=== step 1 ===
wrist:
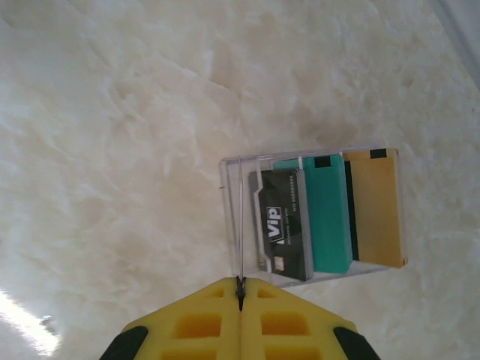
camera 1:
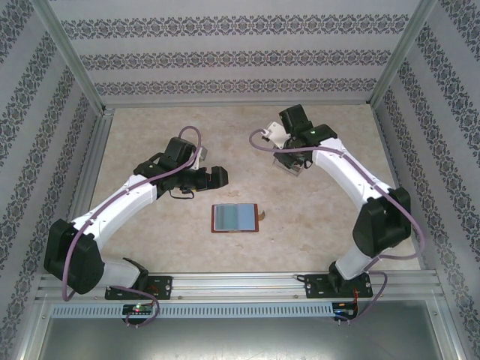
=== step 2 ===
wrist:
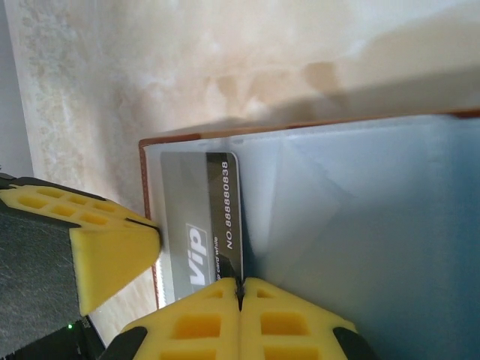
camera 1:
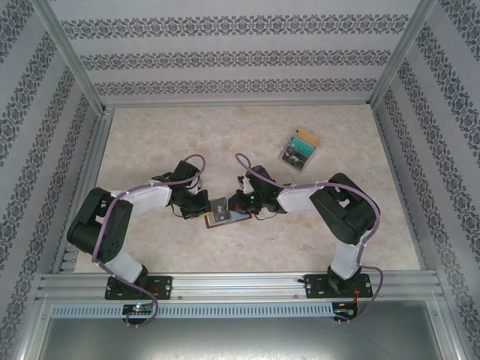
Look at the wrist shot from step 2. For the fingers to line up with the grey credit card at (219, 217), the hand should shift 0.007 meters to the left.
